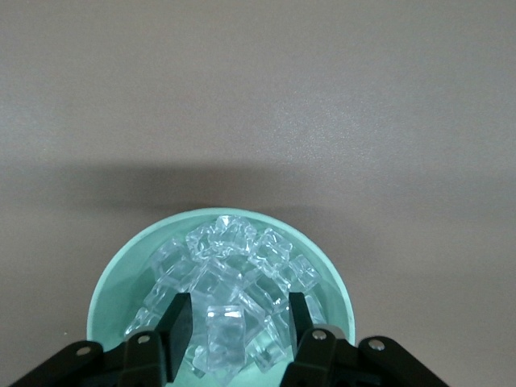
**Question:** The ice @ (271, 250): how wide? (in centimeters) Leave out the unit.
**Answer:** 2.1

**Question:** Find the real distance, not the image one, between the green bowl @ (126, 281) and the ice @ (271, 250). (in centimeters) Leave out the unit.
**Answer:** 8.4

